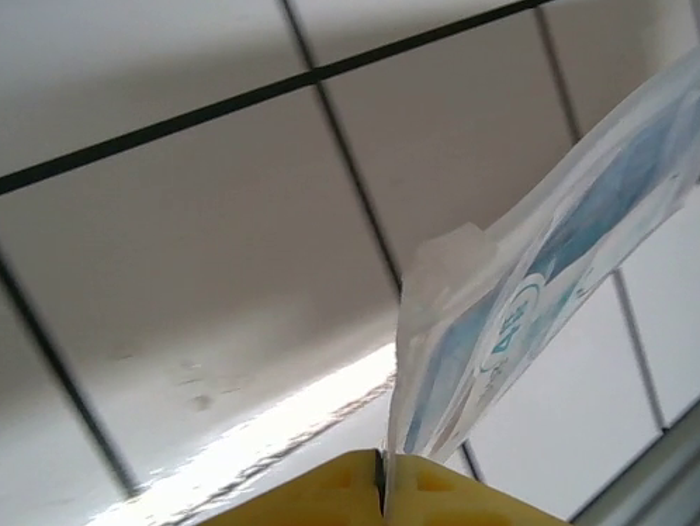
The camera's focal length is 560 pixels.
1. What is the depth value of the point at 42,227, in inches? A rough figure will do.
6 inches
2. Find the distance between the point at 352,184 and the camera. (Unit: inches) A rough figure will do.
7 inches
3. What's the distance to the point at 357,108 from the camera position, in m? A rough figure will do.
0.18 metres
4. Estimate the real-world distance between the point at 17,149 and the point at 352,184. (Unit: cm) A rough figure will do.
9 centimetres
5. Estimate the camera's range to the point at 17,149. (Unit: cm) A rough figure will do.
14 centimetres
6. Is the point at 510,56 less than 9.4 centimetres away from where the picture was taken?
No
